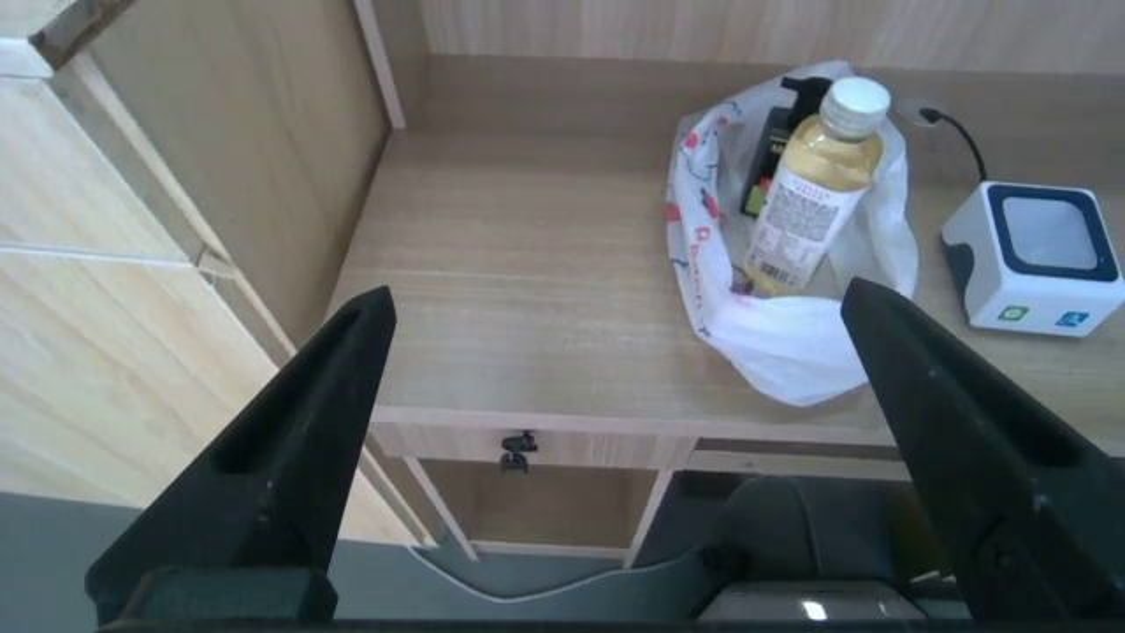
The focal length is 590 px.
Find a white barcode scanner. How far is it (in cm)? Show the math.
Position in the image: (1037, 255)
Edges: (1027, 333), (1039, 184)
Size in the image = sqrt((1039 - 1027)**2 + (333 - 184)**2) = 149 px
Real size ~ 12.2 cm
Distance from the camera = focal length * real size / size in the image = 590 * 12.2 / 149 = 48.3 cm
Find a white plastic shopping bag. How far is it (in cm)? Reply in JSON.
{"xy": [793, 334], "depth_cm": 38.6}
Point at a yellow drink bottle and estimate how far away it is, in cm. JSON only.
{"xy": [812, 185], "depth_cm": 40.4}
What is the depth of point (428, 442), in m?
0.521
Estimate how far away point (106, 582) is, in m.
0.068
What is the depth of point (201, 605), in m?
0.063
